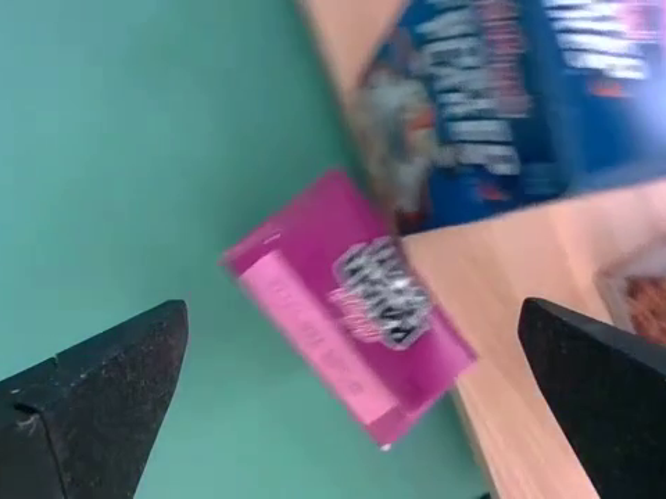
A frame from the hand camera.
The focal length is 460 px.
Question: If a hook dragged the blue cereal box at [539, 101] horizontally until it lined up with the picture's centre, would it move right or left?
Answer: Left.

Question: To slide the blue cereal box at [539, 101] away from the centre of the photo, which side of it should you push on, right or left?
Answer: Left.

